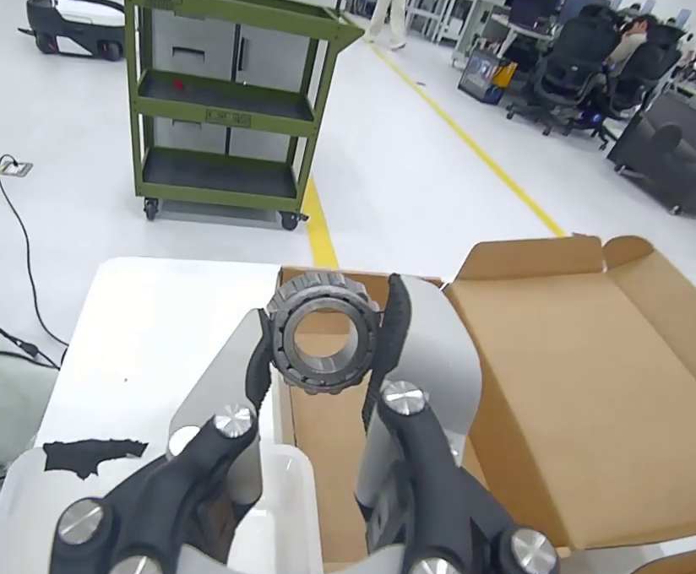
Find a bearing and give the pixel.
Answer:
[323, 343]

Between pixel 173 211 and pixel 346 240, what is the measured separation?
745 mm

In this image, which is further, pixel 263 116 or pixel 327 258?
pixel 327 258

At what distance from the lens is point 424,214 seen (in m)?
2.113

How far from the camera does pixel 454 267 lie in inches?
71.66

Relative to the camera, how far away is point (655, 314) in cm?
47.1

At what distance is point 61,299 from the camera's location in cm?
117.5

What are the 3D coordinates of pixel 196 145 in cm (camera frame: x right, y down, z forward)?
(-68.6, -63.1, 176.5)

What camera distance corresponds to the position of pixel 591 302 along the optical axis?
49.3cm

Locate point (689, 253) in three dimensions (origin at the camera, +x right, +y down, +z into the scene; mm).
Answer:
(2077, -204, 2577)

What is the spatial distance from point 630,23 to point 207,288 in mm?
4089

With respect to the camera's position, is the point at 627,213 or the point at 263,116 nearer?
the point at 263,116

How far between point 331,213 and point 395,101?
6.282 feet

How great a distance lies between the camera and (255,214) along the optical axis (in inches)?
69.71

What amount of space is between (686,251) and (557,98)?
1.695 m

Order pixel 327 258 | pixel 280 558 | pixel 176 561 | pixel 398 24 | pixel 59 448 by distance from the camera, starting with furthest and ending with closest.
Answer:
pixel 398 24, pixel 327 258, pixel 280 558, pixel 59 448, pixel 176 561

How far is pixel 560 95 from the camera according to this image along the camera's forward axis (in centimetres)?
355.9

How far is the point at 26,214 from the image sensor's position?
1.415 metres
